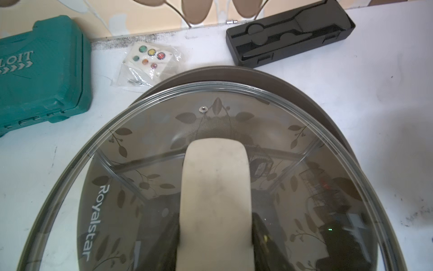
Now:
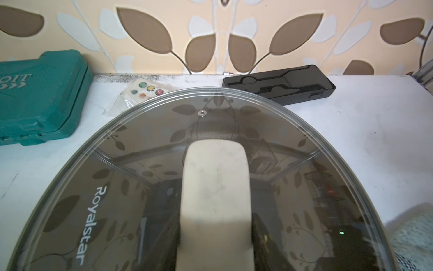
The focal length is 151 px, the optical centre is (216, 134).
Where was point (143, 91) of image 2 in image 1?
[144, 56]
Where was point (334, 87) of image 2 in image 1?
[353, 26]
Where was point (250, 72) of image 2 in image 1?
[257, 16]
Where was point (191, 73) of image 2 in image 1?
[190, 26]
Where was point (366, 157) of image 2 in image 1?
[376, 104]
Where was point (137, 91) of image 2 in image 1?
[138, 57]
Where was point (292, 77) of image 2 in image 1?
[305, 18]
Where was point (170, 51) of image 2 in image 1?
[165, 1]
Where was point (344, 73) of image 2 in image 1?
[369, 4]
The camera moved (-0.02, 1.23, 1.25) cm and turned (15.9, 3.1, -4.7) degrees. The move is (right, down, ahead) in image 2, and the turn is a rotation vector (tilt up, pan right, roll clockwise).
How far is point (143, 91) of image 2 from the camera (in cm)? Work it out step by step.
Same point in image 1: (144, 56)
Lens distortion: small, but non-square pixels can throw off triangulation
Depth by eye: about 29.9 cm
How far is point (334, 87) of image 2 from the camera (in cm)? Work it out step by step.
Same point in image 1: (353, 26)
Lens distortion: small, but non-square pixels can throw off triangulation
Depth by eye: about 34.7 cm
